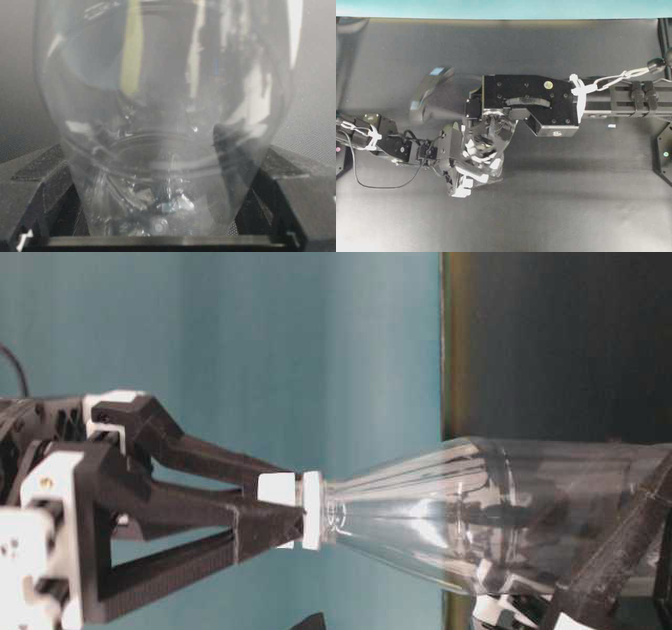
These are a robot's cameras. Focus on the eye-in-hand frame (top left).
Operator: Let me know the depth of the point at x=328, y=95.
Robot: 27.0 cm from the camera.
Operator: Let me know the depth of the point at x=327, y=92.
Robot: 27.1 cm from the camera.
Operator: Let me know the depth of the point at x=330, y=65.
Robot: 28.7 cm from the camera.
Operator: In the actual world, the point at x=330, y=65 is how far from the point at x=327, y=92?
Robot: The distance is about 3.1 cm.
